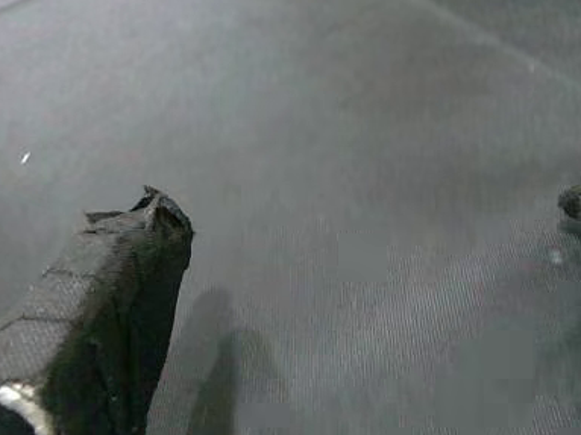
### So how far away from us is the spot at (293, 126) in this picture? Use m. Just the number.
0.159

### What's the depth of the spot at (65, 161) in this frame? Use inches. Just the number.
6.9

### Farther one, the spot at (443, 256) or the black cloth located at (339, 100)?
black cloth located at (339, 100)

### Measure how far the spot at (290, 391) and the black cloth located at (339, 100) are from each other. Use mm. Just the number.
79

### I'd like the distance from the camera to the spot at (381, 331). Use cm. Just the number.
11.7

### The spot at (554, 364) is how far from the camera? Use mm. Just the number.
103

